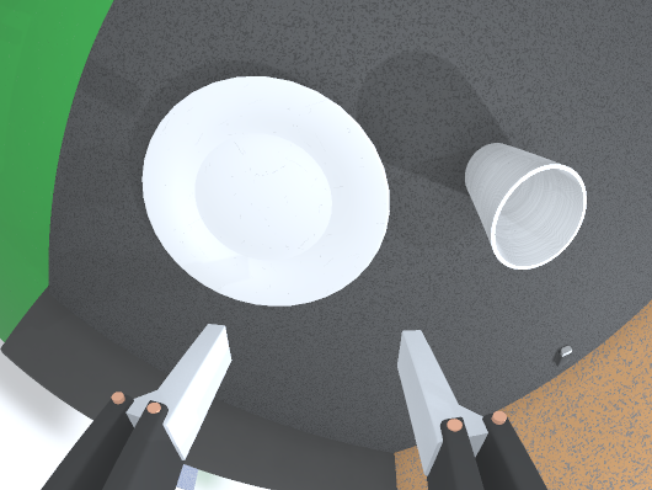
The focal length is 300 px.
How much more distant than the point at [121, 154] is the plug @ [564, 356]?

0.154 m

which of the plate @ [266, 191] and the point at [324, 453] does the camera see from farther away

the point at [324, 453]

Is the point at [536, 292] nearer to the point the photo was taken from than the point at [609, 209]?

no

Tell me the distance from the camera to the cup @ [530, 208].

0.218 m

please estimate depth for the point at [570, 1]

0.135 m

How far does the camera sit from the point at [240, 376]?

0.445 m

